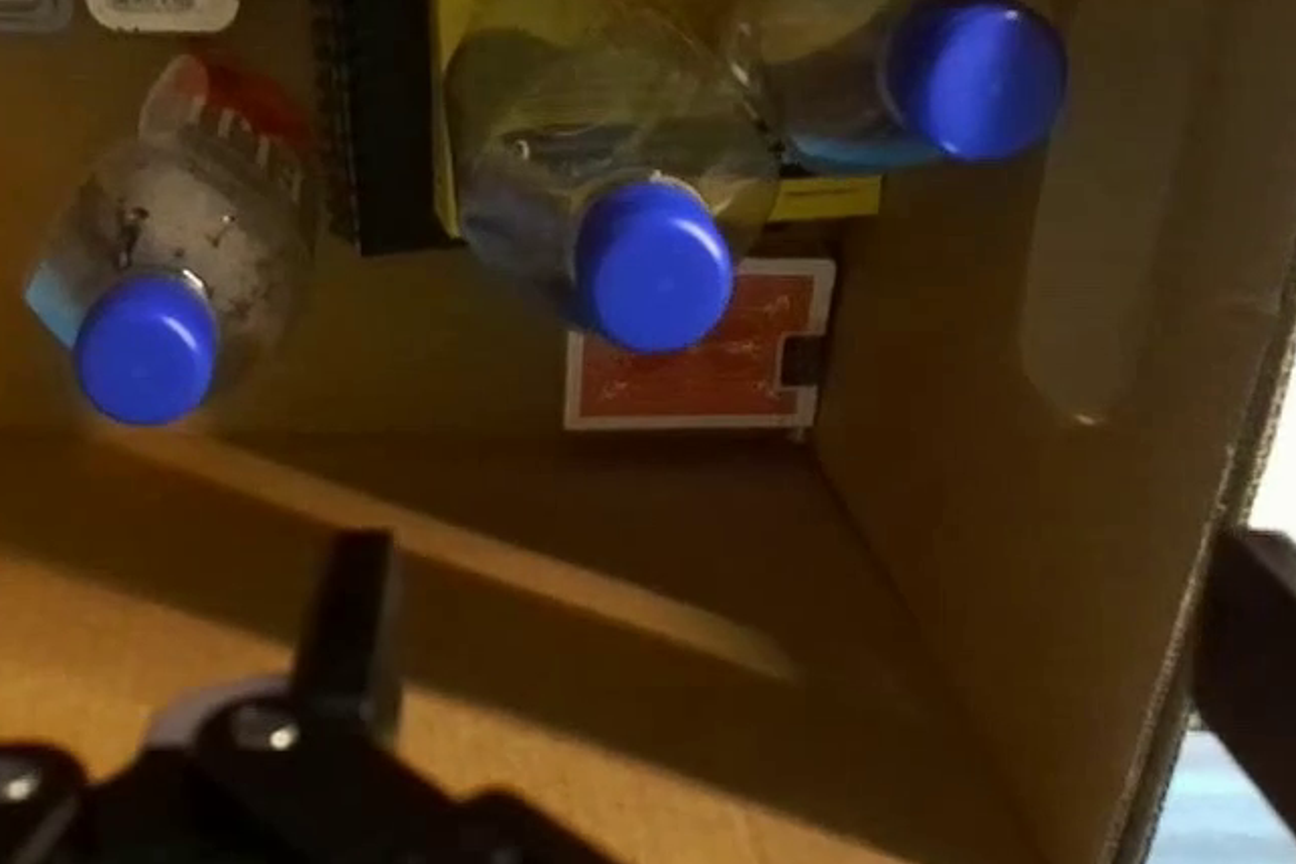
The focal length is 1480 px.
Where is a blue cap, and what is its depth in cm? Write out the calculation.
Location: (653, 255)
Endpoints: (655, 180), (655, 352)
Size in the image = 352 - 180 = 172 px
Actual size ~ 3.4 cm
Depth = focal length * actual size / size in the image = 1480 * 3.4 / 172 = 29.3 cm
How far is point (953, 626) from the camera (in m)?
0.398
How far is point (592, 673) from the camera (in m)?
0.403
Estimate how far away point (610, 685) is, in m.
0.397
